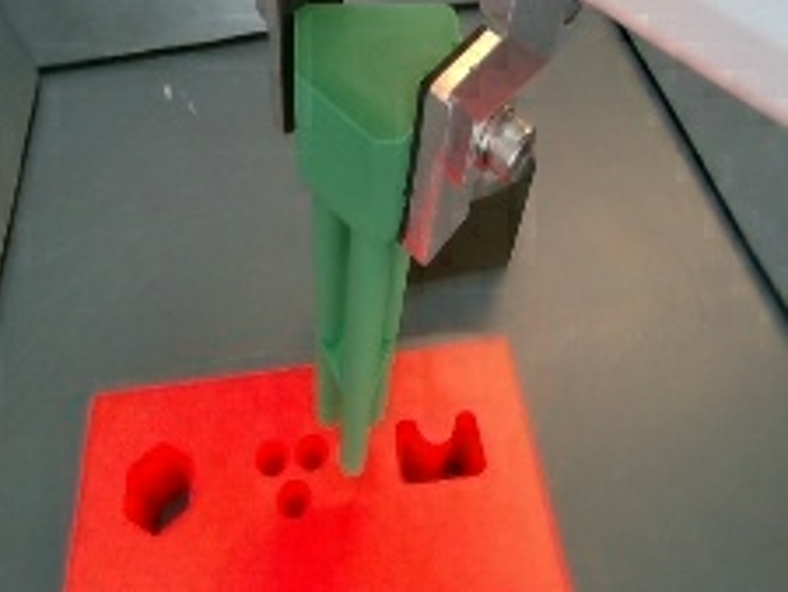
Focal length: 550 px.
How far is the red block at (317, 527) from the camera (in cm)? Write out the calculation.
True size ~ 22.9 cm
Opposite edges: (75, 527), (551, 527)
Size in pixels = 551 - 75 = 476 px
Depth = focal length * true size / size in pixels = 550 * 22.9 / 476 = 26.5 cm
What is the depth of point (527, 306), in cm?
37.4
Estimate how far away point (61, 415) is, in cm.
34.8
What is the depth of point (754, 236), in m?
0.384
